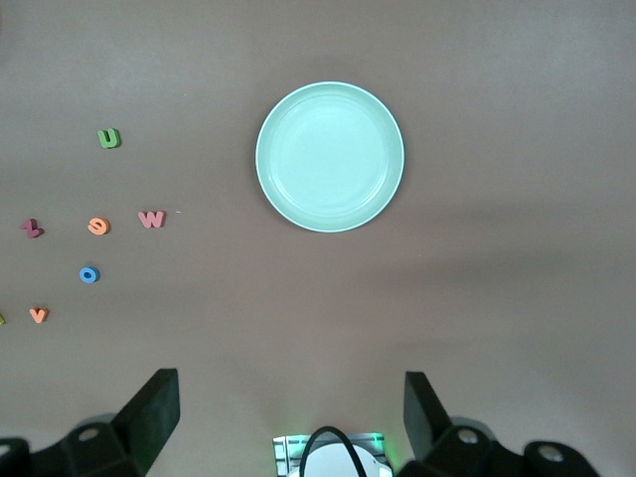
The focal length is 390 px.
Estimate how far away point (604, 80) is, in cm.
51.1
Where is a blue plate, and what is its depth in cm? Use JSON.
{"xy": [330, 146], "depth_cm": 53.1}
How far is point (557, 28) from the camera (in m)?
0.493
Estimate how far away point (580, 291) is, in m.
0.601
